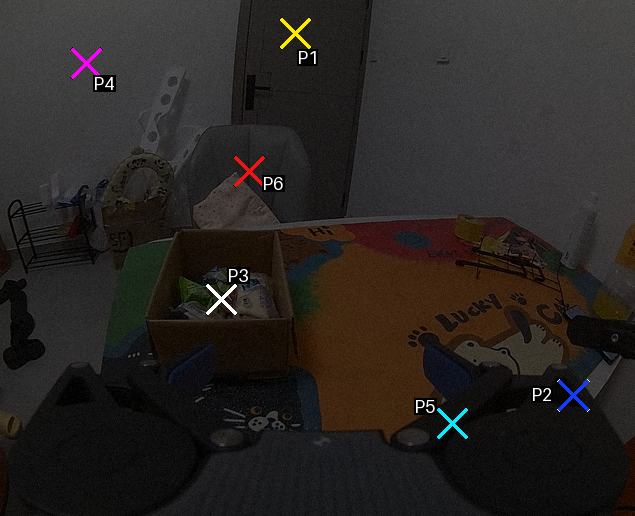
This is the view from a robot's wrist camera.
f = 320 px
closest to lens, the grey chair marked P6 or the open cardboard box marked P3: the open cardboard box
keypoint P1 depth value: 1.678 m
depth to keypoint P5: 0.062 m
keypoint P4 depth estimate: 1.278 m
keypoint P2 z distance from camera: 0.065 m
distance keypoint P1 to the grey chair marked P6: 1.212 m
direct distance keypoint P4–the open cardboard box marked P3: 1.994 m
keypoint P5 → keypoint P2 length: 0.044 m
